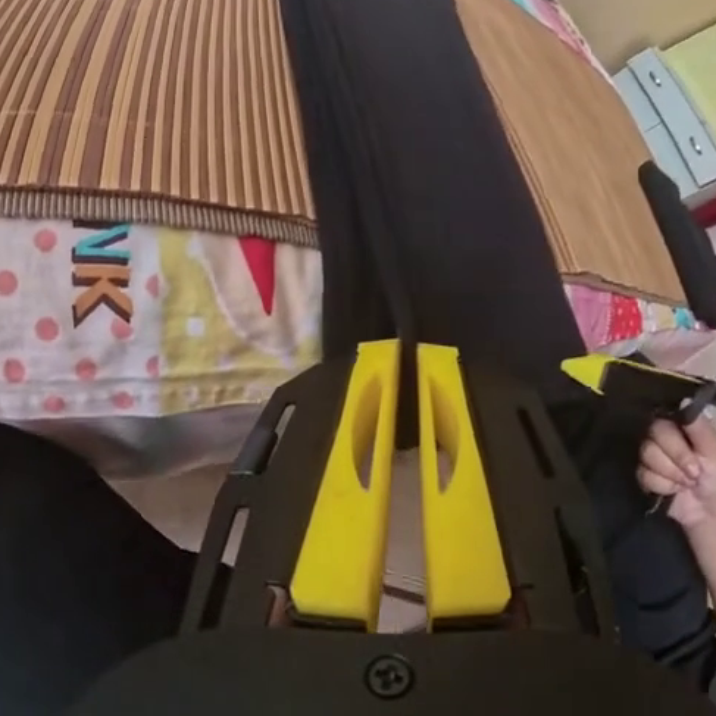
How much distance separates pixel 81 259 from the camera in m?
0.16

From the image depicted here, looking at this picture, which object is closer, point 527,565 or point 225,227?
point 527,565

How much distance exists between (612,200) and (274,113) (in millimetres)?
652

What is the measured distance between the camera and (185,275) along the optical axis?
19.4 cm

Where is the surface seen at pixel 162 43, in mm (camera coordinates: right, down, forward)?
(-135, -203, 211)

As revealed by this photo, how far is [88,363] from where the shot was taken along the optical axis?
0.567 ft

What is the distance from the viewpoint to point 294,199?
23.4 cm

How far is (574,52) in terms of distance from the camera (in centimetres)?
98.0

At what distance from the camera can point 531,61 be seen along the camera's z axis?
0.65 metres

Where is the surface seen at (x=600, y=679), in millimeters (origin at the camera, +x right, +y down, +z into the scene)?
(32, 46, 41)

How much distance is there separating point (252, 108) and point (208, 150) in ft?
0.18

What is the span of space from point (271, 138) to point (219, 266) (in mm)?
99

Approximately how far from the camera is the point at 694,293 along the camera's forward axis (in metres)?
0.80

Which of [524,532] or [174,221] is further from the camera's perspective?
[174,221]

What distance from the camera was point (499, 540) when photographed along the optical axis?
0.07m

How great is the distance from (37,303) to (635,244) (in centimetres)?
83.1

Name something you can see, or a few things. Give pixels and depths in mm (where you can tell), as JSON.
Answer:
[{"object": "black pants", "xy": [388, 75]}, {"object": "bamboo mat", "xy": [65, 31]}, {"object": "cabinet", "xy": [679, 124], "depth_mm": 1675}]

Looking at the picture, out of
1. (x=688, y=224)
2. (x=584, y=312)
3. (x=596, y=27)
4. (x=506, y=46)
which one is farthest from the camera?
(x=596, y=27)
